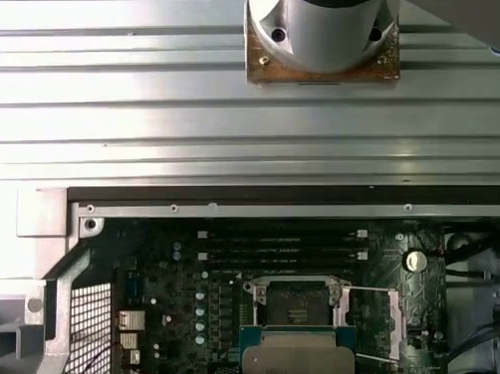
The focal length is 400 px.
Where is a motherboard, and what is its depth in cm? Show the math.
Pixel: (201, 280)
Endpoints: (118, 322), (445, 316)
Apparent span = sqrt((445 - 118)^2 + (322 - 316)^2) = 327 px
Actual span: about 30.2 cm
Depth = focal length * actual span / apparent span = 400 * 30.2 / 327 = 36.9 cm
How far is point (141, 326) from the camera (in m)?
0.347
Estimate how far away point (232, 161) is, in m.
0.411
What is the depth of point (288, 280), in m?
0.377
